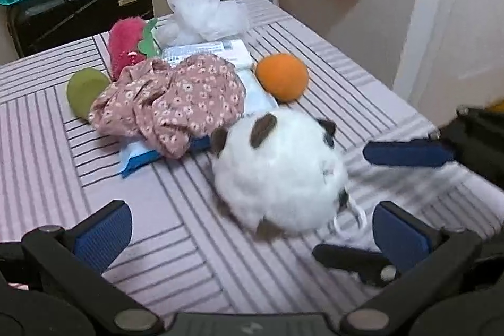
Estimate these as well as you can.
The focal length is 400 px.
I'm curious how wide the orange ball at column 281, row 73 is.
a) 0.2 inches b) 1.7 inches c) 0.4 inches d) 0.8 inches
b
Report the depth value at the white fluffy toy.
a) 12.5 inches b) 8.1 inches
b
Using depth, how far is the white fluffy toy at column 278, row 169 from the green ball at column 86, row 83?
a) 3.6 inches b) 2.5 inches c) 7.1 inches d) 5.0 inches
c
What depth does the camera see the floral cloth at column 157, row 102 at?
a) 2.4 inches b) 9.8 inches c) 4.8 inches d) 19.9 inches
b
Tell which is farther away: the orange ball at column 281, row 73 or the black suitcase.
a) the black suitcase b) the orange ball
a
